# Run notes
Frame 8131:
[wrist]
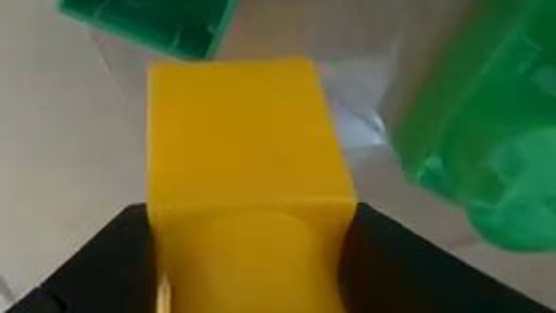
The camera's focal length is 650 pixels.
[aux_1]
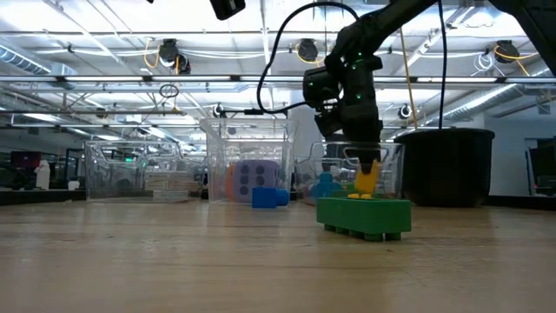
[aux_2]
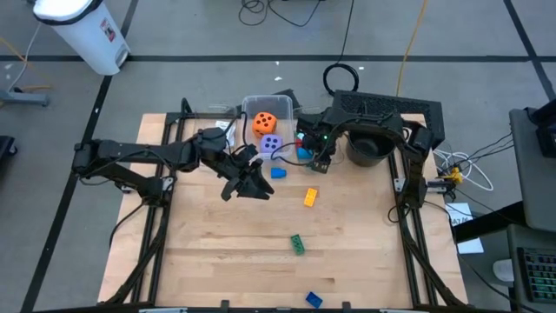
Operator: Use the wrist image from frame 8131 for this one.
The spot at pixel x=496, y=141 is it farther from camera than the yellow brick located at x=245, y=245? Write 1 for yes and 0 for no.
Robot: 1
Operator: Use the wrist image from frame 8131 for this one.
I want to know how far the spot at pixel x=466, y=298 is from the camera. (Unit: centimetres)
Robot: approximately 7 centimeters
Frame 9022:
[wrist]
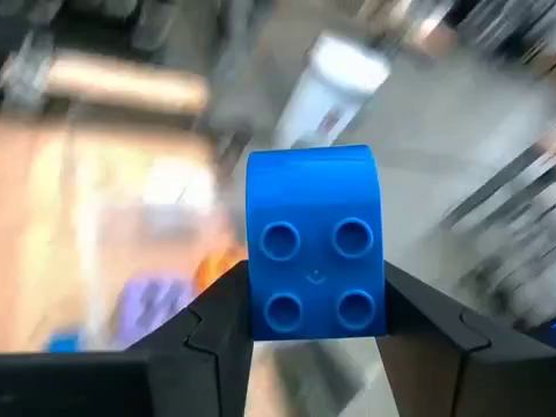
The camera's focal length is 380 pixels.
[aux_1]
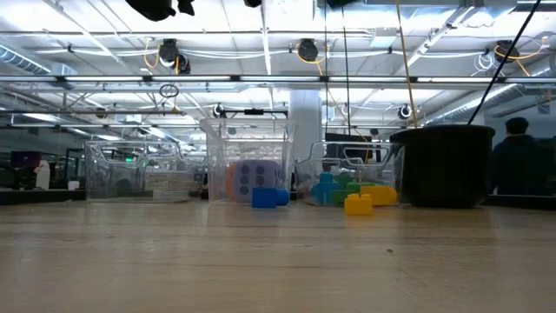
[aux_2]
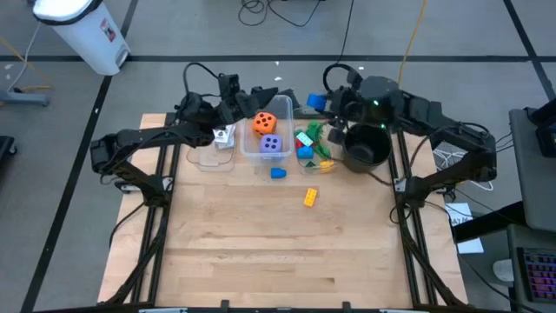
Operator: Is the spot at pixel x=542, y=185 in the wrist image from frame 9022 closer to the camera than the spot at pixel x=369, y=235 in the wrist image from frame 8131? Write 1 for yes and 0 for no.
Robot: 0
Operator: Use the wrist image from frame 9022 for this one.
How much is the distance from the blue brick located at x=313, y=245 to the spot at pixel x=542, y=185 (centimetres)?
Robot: approximately 308 centimeters
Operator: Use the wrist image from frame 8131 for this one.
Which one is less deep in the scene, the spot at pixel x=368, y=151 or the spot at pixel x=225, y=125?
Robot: the spot at pixel x=225, y=125
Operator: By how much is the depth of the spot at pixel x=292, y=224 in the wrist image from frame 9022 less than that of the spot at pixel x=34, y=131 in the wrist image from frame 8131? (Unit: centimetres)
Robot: 7 centimeters
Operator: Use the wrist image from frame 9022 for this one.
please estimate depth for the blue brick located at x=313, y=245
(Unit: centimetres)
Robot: approximately 9 centimeters
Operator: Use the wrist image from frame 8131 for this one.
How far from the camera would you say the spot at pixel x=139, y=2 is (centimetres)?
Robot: approximately 13 centimeters
